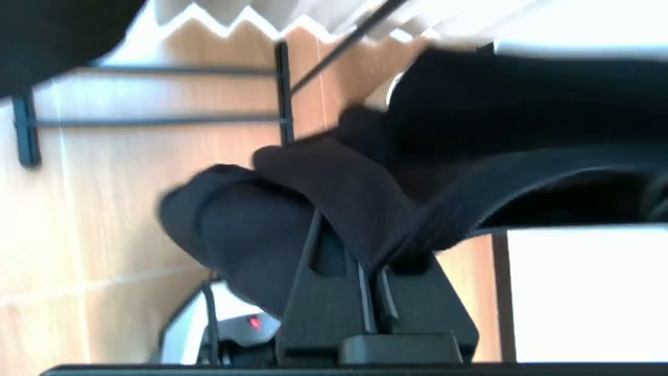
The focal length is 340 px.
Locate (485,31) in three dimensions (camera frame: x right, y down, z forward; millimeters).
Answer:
(630, -646, 1393)

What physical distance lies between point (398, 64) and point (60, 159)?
4.050 feet

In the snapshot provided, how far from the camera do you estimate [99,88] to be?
1004 millimetres

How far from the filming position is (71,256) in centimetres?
95.8

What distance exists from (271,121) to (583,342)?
56.05 inches

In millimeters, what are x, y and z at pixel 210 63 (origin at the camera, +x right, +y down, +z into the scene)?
(-403, -420, 1134)

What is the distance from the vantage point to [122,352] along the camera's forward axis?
1000 mm

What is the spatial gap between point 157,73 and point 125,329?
781 millimetres

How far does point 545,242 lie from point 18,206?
1.794m

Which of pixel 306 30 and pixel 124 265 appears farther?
pixel 306 30

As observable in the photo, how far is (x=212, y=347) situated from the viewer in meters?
0.903

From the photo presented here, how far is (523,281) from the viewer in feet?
4.925

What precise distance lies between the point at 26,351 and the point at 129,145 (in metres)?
0.610

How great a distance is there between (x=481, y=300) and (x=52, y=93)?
1.766 m

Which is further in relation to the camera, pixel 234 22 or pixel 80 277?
pixel 234 22

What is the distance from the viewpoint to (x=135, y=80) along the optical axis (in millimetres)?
1041

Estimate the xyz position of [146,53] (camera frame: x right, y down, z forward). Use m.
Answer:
(-0.575, -0.423, 1.057)

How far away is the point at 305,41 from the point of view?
4.171 ft

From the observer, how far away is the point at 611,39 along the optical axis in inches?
44.41

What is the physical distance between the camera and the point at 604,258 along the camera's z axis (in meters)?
1.201
